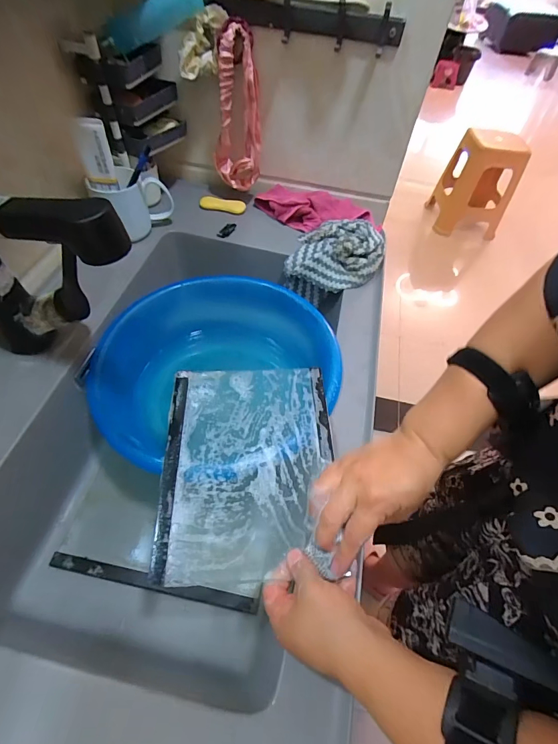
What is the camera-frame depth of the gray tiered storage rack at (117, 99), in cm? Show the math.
Edges: (83, 35), (130, 165)
Physical span across the view: about 22.0 cm
Span in the image = sqrt((130 - 83)^2 + (165 - 35)^2) = 138 px
Focal length: about 380 px
Distance from the camera = focal length * physical span / span in the image = 380 * 22.0 / 138 = 60.6 cm
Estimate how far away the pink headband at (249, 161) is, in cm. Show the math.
Edges: (240, 20), (236, 190)
Physical span across the view: about 28.9 cm
Span in the image = sqrt((240 - 236)^2 + (190 - 20)^2) = 170 px
Distance from the camera = focal length * physical span / span in the image = 380 * 28.9 / 170 = 64.6 cm
